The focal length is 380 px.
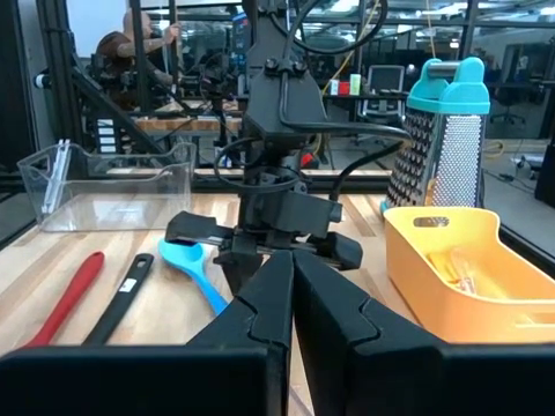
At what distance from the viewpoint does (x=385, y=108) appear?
4.474m

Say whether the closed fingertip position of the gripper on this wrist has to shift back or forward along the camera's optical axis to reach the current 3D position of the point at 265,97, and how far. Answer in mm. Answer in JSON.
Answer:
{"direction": "forward", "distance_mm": 181}

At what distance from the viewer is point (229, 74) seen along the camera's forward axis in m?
1.695

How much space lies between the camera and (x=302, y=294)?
0.286ft

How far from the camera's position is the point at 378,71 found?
3864mm

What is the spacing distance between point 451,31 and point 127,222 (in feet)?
13.729

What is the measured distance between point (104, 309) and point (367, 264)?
0.322m

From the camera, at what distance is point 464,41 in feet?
12.551

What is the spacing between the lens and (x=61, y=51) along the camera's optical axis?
0.635 metres

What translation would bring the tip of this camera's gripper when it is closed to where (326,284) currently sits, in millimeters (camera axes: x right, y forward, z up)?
(4, -29, 2)

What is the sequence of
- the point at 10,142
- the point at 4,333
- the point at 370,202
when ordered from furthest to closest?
the point at 10,142
the point at 370,202
the point at 4,333

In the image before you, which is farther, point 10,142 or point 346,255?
point 10,142

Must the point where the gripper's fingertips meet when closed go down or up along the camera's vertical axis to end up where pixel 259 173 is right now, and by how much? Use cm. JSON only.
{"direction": "up", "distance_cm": 4.9}

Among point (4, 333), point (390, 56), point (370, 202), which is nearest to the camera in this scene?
point (4, 333)

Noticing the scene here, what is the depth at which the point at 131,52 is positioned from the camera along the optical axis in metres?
1.647

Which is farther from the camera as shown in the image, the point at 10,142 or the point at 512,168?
the point at 512,168

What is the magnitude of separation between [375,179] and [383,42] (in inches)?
141.23

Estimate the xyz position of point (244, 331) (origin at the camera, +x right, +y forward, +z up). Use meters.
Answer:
(-0.006, 0.062, -0.020)

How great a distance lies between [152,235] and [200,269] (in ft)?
0.529

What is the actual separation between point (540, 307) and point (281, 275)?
0.291 meters

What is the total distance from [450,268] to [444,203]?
108 mm

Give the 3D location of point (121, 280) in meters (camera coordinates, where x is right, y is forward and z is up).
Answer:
(-0.186, 0.443, -0.086)

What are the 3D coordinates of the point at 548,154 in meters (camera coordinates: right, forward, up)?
(2.325, 3.295, 0.460)

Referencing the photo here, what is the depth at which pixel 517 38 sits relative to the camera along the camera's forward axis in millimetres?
4020

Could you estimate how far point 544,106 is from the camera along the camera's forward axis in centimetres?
420.7

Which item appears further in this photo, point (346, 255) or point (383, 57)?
point (383, 57)

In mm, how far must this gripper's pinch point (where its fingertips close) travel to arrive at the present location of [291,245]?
229
